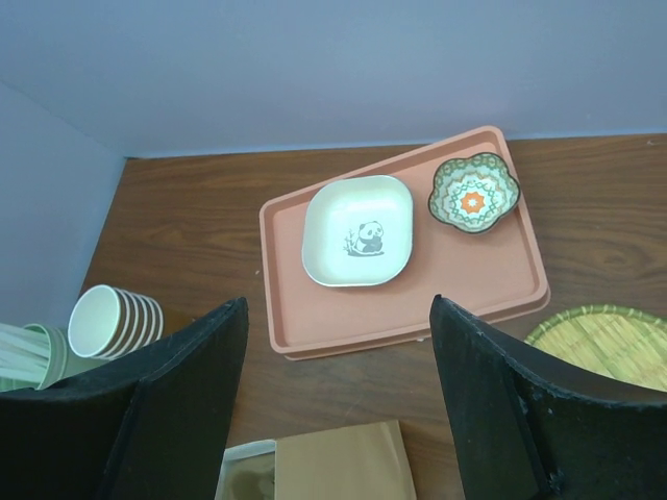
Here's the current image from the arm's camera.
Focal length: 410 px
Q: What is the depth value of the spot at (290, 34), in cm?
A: Maybe 44.0 centimeters.
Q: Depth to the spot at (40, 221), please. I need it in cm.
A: 72.4 centimeters.
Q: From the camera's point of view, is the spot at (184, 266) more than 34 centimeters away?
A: yes
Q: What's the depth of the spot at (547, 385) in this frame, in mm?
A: 70 millimeters or so.
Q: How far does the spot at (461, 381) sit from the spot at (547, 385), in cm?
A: That's roughly 4.4 centimeters.
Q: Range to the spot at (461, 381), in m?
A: The camera is 0.112 meters from the spot at (461, 381).
